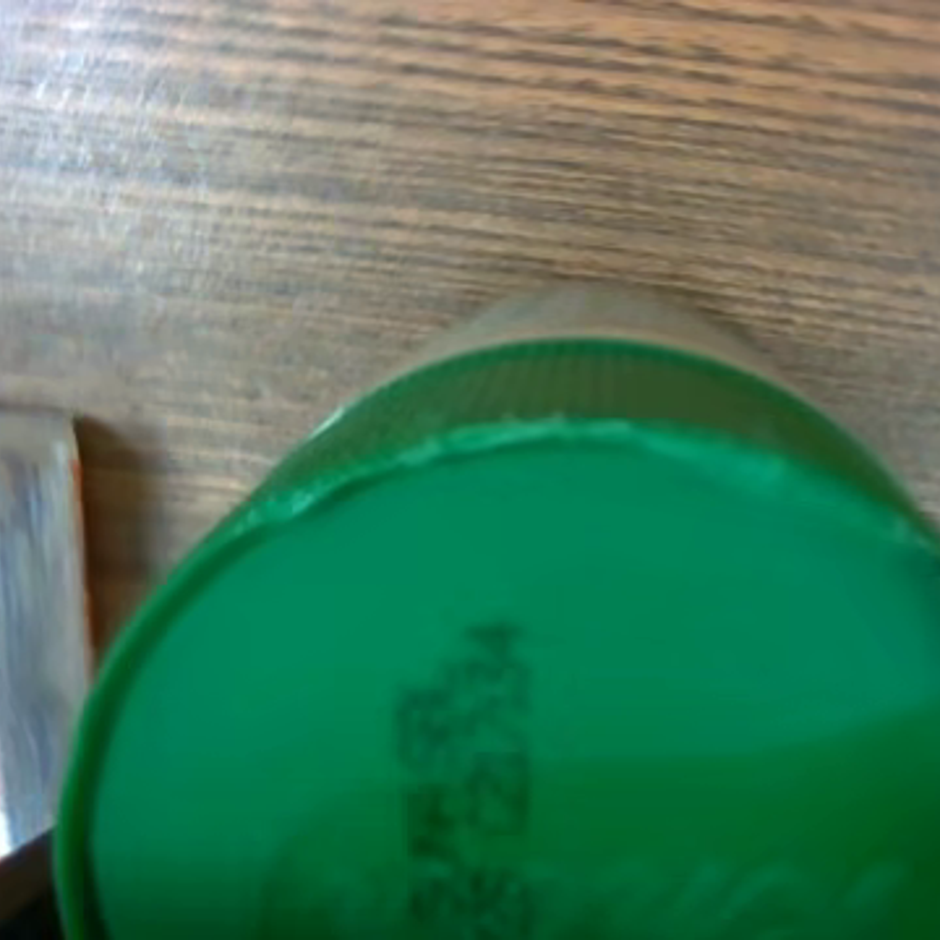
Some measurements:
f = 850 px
Q: Move the end effector until it points at the green lid — how far in each direction, sideways and vertical?
(1) right: 0.000 m / up: 0.035 m (2) right: 0.000 m / down: 0.035 m
A: 1
